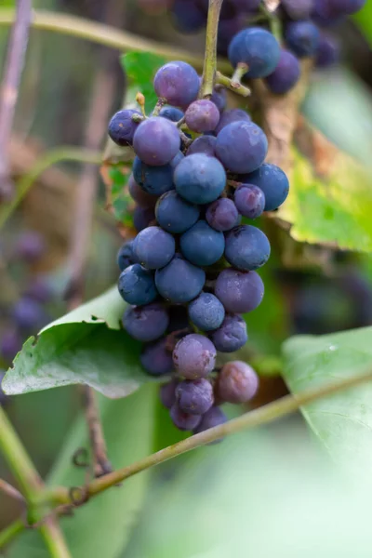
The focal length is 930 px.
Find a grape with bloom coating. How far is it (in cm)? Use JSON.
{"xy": [156, 141], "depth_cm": 25.9}
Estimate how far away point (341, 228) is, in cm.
34.2
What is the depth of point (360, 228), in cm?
34.3
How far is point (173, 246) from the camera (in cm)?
26.9
